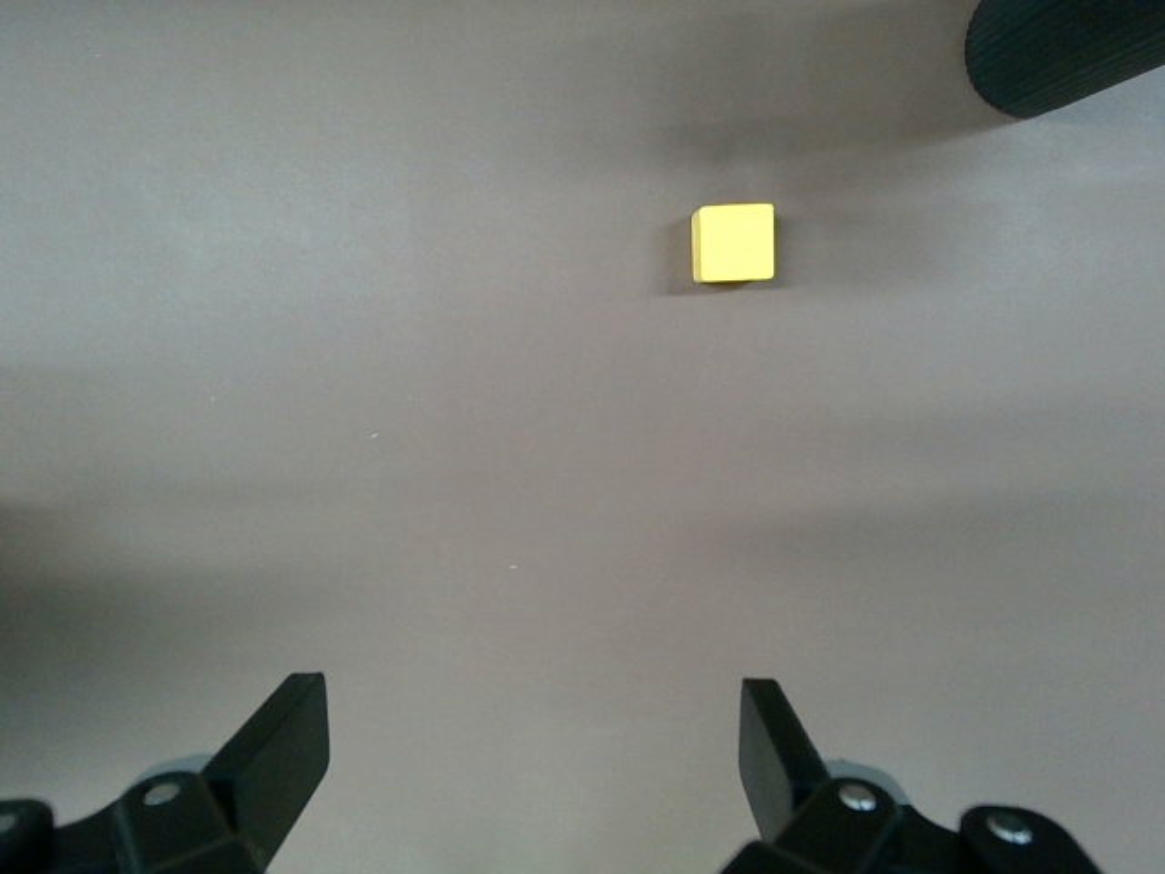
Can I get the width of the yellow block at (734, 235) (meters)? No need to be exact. 0.05 m
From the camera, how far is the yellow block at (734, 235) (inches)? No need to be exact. 18 in
